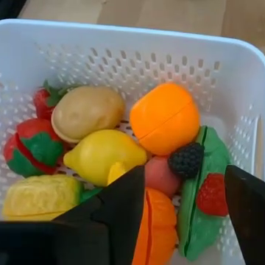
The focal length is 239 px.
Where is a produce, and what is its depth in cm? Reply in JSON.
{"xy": [111, 154], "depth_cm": 16.4}
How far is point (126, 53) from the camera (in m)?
0.17
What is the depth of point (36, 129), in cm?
17.7
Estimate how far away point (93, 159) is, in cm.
16.5
